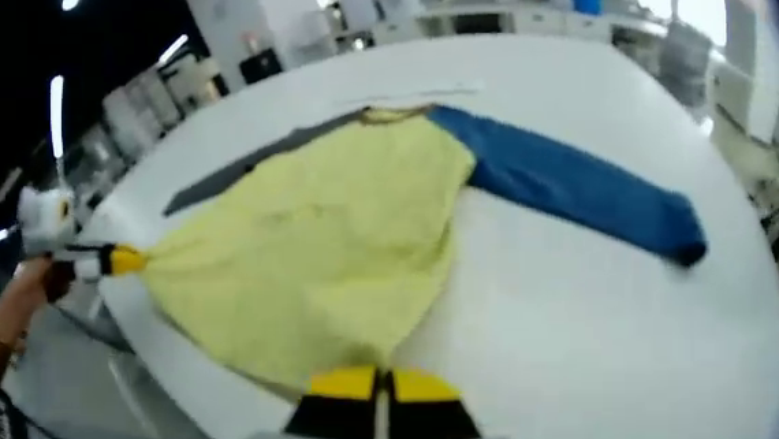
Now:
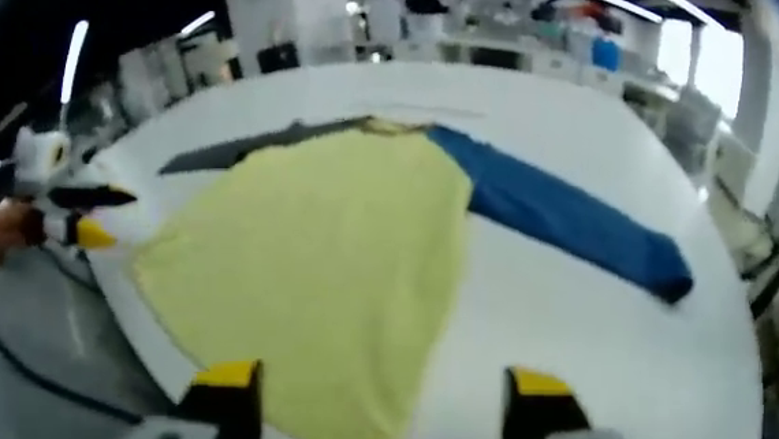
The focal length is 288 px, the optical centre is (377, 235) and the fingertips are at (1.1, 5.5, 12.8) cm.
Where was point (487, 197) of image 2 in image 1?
[491, 174]
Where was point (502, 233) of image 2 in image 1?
[508, 209]
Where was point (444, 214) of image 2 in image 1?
[449, 196]
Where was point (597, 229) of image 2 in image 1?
[605, 195]
